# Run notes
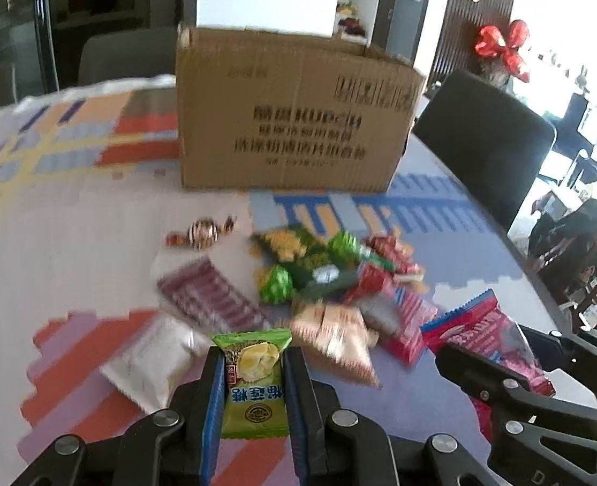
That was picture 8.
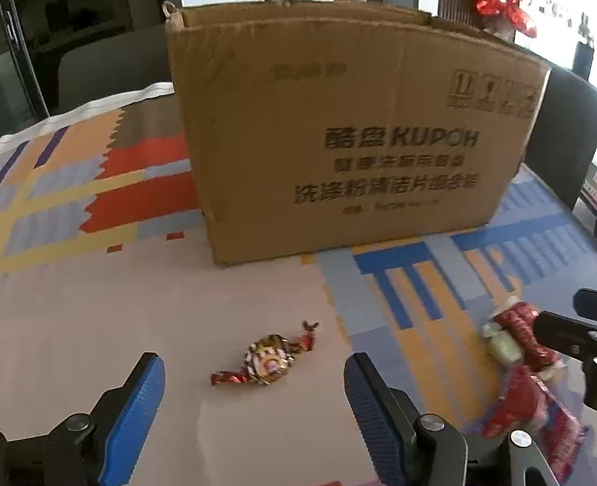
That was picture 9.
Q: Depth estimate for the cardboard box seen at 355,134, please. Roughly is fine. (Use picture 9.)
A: Roughly 6 inches.
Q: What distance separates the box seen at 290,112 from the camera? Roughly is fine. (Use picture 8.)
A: Approximately 11 inches.
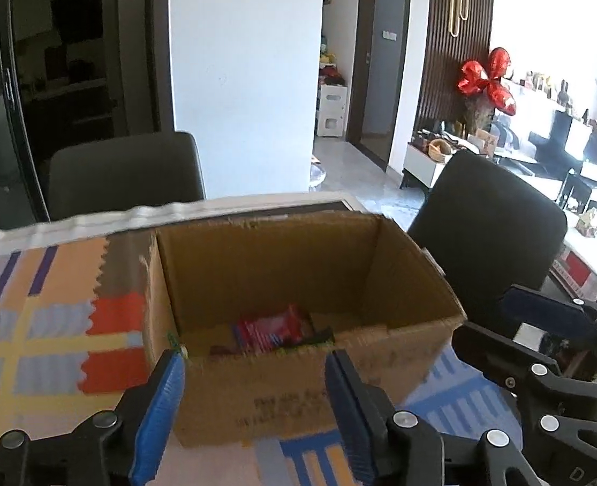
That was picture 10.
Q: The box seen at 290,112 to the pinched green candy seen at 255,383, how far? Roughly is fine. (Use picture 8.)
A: Around 10 inches.
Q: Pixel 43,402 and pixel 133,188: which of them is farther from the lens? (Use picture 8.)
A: Pixel 133,188 is more distant.
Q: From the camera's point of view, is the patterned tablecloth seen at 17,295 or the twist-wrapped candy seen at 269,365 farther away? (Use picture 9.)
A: The patterned tablecloth sits farther back.
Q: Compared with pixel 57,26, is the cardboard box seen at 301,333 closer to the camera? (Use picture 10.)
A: Yep.
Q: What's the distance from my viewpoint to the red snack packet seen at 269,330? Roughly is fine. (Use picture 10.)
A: 13 inches from the camera.
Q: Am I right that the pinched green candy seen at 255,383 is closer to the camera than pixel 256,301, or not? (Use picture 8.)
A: Yep.
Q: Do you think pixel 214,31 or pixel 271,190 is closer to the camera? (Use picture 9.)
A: Closer: pixel 214,31
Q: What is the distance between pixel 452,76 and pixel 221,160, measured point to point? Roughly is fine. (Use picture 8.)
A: ~32 inches
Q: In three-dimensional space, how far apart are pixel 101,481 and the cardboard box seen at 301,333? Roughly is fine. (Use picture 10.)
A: It comes to 12 inches.
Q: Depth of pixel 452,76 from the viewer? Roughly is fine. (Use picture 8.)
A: Looks like 30 inches.
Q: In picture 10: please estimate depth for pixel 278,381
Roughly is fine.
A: It's 8 inches away.
